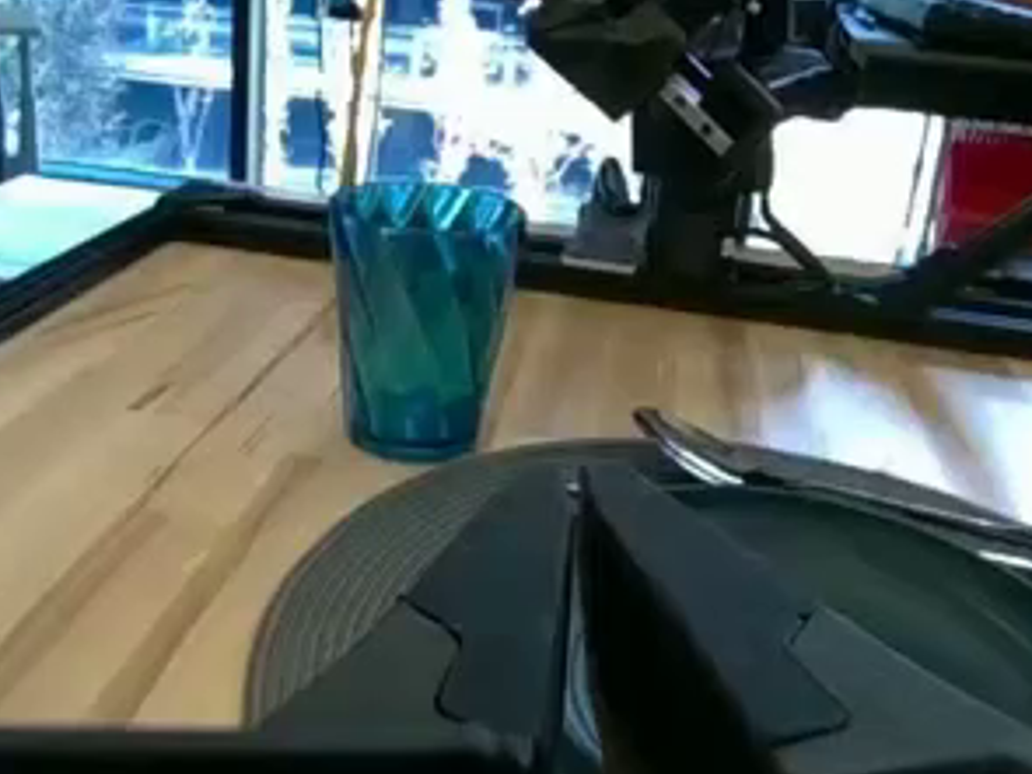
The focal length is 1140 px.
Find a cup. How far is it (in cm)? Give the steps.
Position in the image: (428, 239)
Edges: (341, 322), (502, 322)
Span in pixels = 502 - 341 = 161 px
Actual span ≈ 7.1 cm
Depth = focal length × actual span / span in pixels = 1140 × 7.1 / 161 = 50.3 cm
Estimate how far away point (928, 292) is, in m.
0.722
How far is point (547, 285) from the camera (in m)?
0.741
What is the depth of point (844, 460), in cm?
54.2
